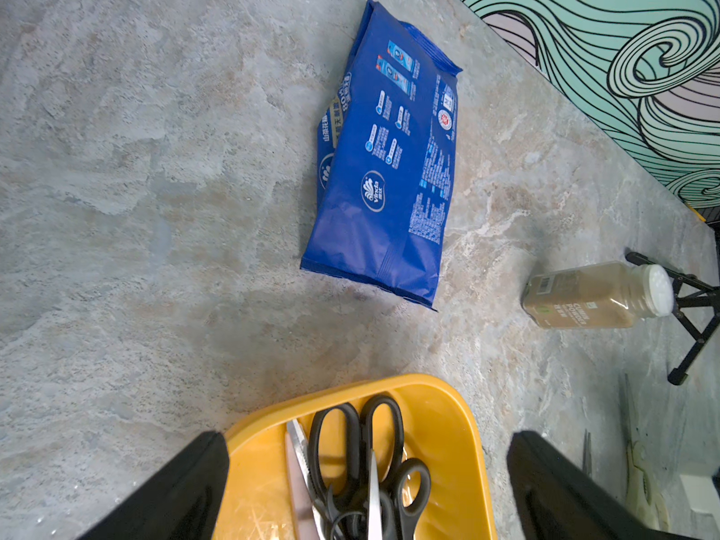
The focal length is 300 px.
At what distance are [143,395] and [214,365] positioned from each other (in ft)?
0.12

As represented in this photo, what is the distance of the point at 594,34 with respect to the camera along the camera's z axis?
388 mm

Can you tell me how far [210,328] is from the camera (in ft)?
0.62

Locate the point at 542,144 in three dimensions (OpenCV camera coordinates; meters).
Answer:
(0.231, -0.148, 0.379)

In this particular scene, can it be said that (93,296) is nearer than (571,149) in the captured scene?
Yes

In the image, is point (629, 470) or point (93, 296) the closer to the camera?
point (93, 296)

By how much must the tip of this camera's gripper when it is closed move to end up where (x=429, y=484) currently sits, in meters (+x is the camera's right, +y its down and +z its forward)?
(0.046, 0.089, 0.114)

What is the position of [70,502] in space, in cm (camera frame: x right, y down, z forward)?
(-14.2, 10.7, 15.0)

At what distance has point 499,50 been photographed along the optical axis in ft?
1.21

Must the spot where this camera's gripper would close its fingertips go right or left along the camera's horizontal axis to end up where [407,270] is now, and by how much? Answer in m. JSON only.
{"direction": "right", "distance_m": 0.034}

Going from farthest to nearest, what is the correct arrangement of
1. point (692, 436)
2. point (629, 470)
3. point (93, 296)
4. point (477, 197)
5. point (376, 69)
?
point (692, 436), point (629, 470), point (477, 197), point (376, 69), point (93, 296)

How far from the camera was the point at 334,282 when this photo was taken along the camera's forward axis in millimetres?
228

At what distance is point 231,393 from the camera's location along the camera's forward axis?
18.7 cm

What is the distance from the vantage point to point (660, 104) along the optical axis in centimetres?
44.9

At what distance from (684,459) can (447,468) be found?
48.3 centimetres

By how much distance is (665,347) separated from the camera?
444 millimetres

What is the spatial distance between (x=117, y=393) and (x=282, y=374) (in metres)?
0.09

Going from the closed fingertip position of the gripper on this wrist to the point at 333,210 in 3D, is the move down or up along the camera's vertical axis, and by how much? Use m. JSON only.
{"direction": "up", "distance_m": 0.090}

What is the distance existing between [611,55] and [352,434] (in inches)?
21.61

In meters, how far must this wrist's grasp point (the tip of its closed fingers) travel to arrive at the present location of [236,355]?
0.13

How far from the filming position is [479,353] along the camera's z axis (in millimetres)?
279

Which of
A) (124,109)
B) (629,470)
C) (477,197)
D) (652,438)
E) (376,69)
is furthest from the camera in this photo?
(652,438)

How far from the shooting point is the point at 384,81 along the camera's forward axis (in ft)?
0.75

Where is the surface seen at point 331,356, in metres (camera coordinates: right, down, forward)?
(-0.020, 0.058, 0.217)

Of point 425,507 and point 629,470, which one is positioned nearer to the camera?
point 425,507

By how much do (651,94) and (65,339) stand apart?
703 mm

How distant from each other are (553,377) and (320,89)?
1.155 ft
